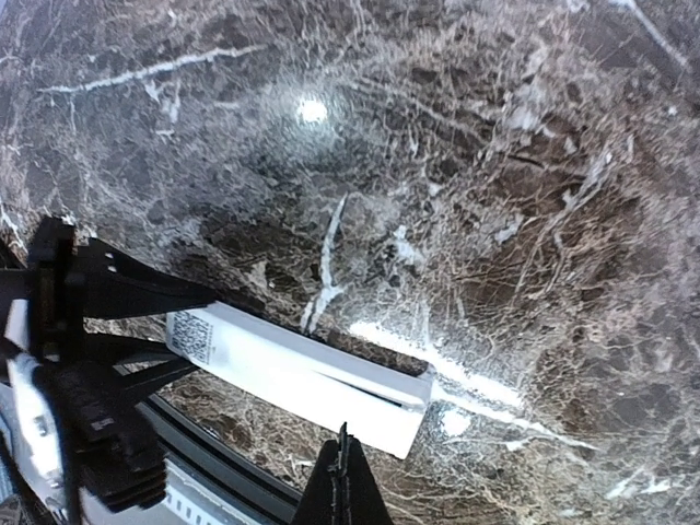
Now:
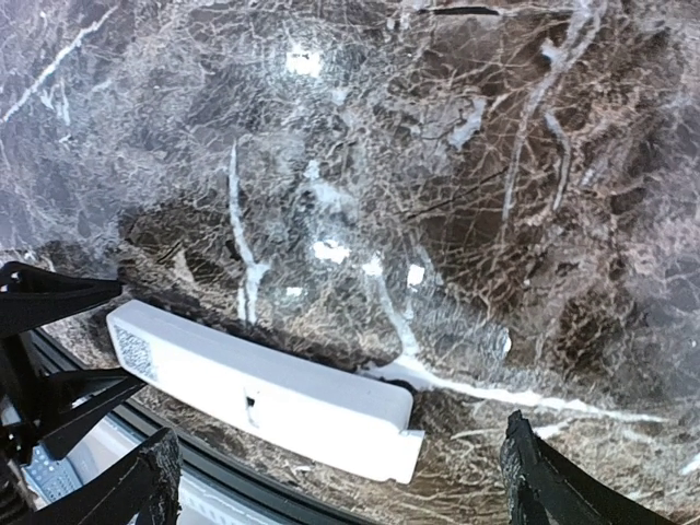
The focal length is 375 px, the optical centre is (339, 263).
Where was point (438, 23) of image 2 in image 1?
[508, 163]
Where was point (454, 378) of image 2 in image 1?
[457, 395]
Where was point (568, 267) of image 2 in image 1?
[547, 329]
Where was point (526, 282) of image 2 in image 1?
[520, 334]
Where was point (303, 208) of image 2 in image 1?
[385, 255]
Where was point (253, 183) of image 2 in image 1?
[351, 228]
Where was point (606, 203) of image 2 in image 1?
[578, 294]
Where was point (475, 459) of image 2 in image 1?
[456, 464]
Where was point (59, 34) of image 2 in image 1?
[188, 40]
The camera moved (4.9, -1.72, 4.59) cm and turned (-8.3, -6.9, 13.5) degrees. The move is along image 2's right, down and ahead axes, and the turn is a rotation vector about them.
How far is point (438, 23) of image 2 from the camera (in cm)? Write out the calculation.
Same point in image 1: (508, 163)
Lens distortion: too large to triangulate
Depth ≈ 8.4 cm
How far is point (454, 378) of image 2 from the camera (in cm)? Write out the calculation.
Same point in image 1: (457, 395)
Lens distortion: too large to triangulate
Depth ≈ 12.1 cm
